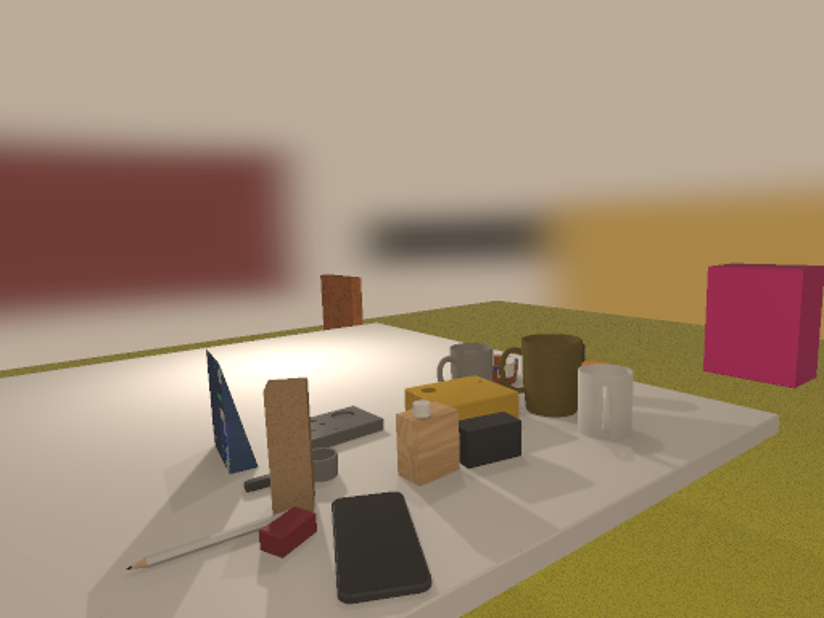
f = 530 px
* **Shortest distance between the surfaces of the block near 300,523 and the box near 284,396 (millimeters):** 22 mm
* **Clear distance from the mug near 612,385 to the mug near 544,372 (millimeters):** 27 mm
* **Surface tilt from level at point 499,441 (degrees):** 90 degrees
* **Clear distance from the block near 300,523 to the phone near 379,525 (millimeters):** 15 mm
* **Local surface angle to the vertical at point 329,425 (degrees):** 86 degrees
